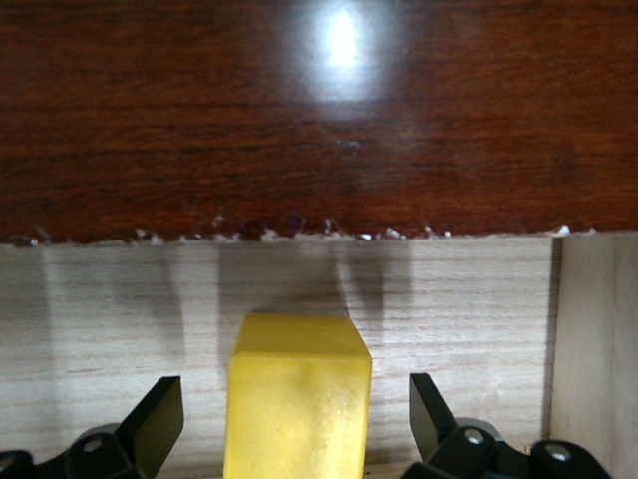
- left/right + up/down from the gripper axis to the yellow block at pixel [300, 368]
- Right: 3 mm, up: 21 mm.
